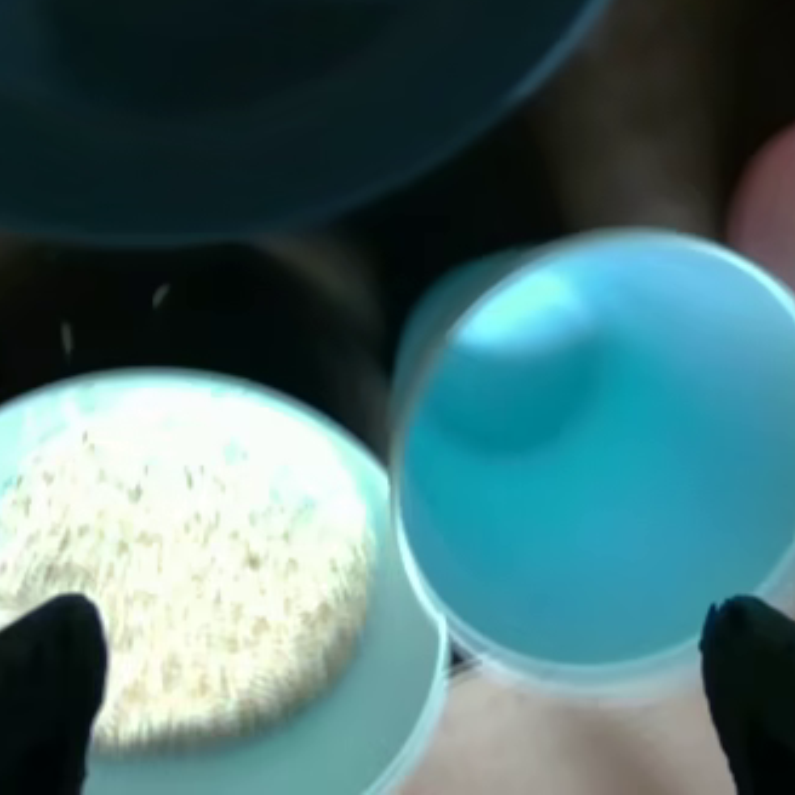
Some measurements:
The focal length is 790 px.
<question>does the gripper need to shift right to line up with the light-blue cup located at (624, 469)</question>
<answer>Yep.</answer>
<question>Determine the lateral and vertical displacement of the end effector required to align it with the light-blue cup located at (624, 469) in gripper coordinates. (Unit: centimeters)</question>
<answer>right by 4.9 / down by 2.9</answer>
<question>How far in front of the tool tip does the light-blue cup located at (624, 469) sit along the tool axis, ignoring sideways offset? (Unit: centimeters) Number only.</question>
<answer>8.0</answer>
